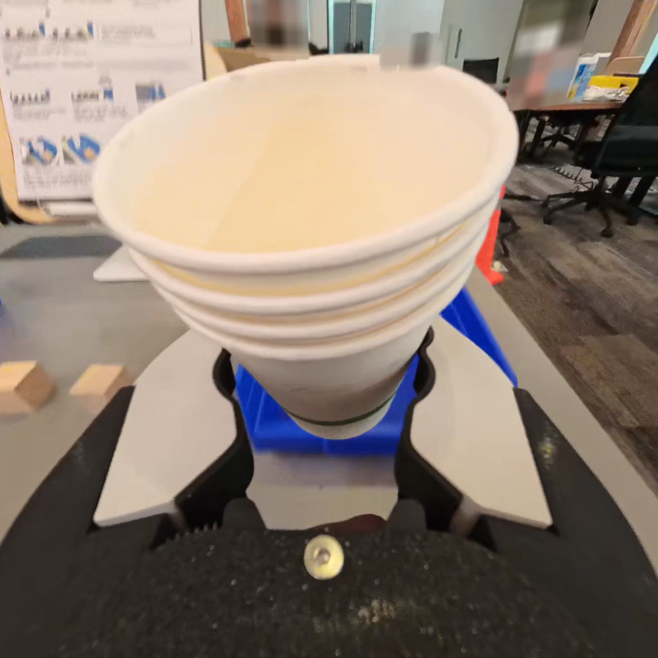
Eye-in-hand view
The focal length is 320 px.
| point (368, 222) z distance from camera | 0.100 metres |
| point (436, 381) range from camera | 0.089 metres |
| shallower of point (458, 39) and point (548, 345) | point (548, 345) |
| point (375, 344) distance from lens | 0.065 metres |
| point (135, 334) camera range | 0.449 metres |
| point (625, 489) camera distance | 0.271 metres |
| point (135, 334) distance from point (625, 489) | 0.573 metres |
